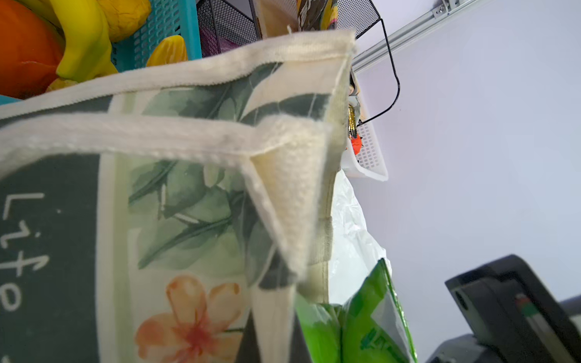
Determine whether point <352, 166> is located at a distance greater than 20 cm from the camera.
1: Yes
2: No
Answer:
1
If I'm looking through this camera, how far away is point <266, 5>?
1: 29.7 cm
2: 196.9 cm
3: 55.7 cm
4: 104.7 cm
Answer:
1
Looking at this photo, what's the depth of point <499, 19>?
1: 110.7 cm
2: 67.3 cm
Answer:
2
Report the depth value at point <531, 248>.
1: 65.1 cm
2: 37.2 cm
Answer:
1
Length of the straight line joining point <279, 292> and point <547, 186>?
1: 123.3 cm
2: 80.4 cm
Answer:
2
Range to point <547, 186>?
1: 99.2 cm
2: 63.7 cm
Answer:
2
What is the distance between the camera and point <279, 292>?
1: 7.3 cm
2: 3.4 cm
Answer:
1
